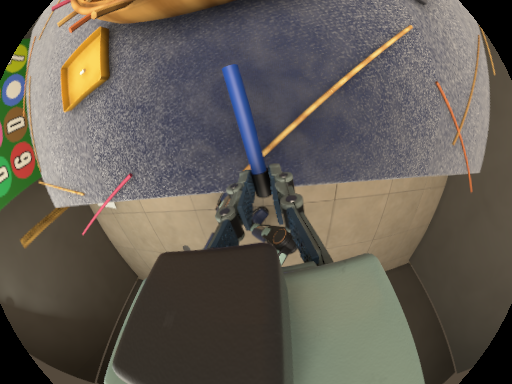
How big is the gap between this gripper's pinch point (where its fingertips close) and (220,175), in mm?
105

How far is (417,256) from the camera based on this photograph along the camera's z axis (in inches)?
52.58

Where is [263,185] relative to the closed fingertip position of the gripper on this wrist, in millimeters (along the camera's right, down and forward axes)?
(2, 1, 1)

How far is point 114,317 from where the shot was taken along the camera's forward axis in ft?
3.739

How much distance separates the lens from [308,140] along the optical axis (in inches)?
8.80

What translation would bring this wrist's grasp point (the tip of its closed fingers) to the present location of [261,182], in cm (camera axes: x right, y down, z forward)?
(0.0, -0.2, 0.0)

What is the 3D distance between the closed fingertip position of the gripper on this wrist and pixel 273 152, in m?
0.082

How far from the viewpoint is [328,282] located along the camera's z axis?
0.130 feet

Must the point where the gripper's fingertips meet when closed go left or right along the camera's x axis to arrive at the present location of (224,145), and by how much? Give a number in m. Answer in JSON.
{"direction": "left", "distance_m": 0.051}

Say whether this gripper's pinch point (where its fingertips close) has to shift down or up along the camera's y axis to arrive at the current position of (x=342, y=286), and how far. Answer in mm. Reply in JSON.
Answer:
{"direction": "down", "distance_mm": 33}

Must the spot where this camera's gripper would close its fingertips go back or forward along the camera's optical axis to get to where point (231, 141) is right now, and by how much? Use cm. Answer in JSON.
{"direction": "forward", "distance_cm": 5.7}

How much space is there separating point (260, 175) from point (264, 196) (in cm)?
2.5

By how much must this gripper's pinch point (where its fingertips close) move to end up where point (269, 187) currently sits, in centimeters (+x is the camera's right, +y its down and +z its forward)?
(0.8, 0.3, 0.5)

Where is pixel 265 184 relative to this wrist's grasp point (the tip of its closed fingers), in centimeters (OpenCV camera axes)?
(0.4, 0.0, 0.1)

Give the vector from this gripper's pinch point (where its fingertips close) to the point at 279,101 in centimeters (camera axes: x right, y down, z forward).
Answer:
(2.5, -11.3, 2.7)

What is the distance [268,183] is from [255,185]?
0.014 m

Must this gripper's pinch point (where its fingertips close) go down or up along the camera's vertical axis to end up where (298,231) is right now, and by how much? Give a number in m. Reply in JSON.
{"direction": "down", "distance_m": 0.028}

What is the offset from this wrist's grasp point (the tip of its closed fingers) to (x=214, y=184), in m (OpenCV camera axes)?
(-0.072, -0.005, 0.092)

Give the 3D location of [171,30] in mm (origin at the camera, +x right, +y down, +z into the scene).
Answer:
(-124, -236, 141)

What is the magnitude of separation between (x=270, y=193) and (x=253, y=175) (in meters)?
0.027
